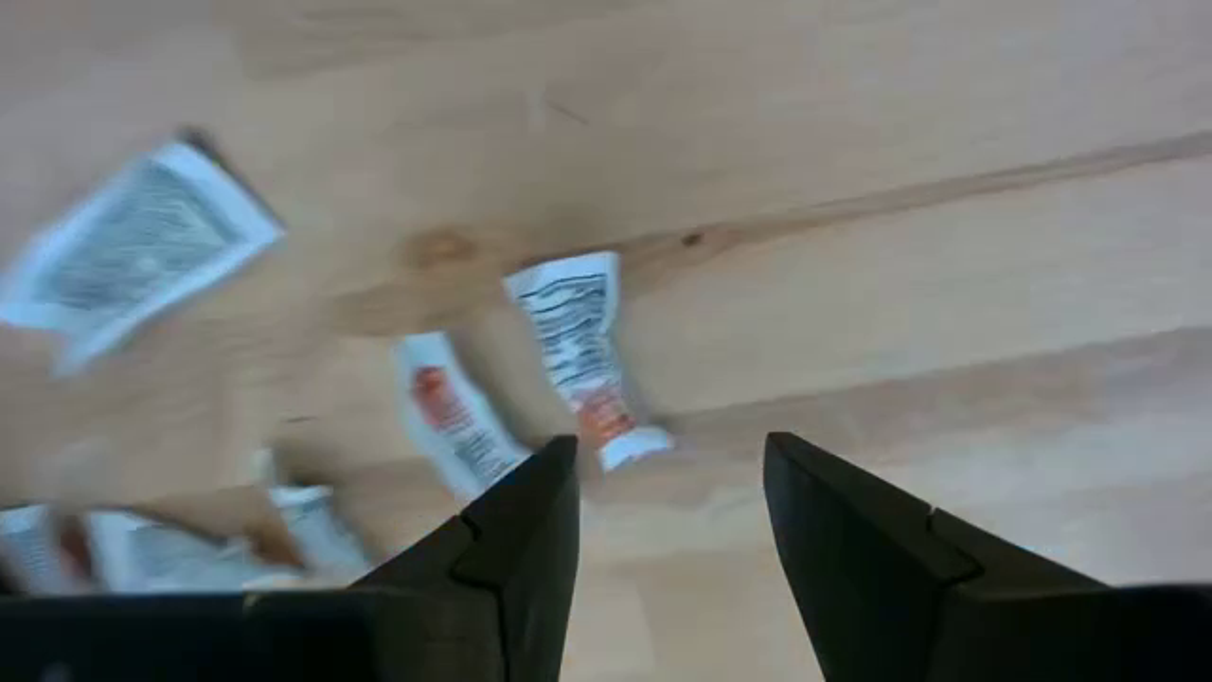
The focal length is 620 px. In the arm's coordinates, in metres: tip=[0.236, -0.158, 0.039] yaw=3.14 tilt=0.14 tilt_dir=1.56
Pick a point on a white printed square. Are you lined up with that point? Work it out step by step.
White printed square: pixel (133, 249)
Where the gripper would land: (654, 345)
Offset right in the picture ~ -0.115 m
Offset up in the picture ~ 0.026 m
Picture right, in the arm's axes = (cos(yaw), sin(yaw)) = (cos(3.14), sin(3.14)) = (-1.000, 0.002)
Picture up, in the arm's axes = (-sin(yaw), cos(yaw)) = (-0.002, -1.000)
Move = offset right * picture right + offset up * picture up = -0.115 * (-1.000, 0.002) + 0.026 * (-0.002, -1.000) = (0.115, -0.026) m
Goal = tip + move = (0.236, -0.158) + (0.115, -0.026) = (0.351, -0.184) m
Distance to move = sqrt(0.115**2 + (-0.026)**2) = 0.118 m
Lined up (within 0.02 m)? 0.118 >= 0.02, so no
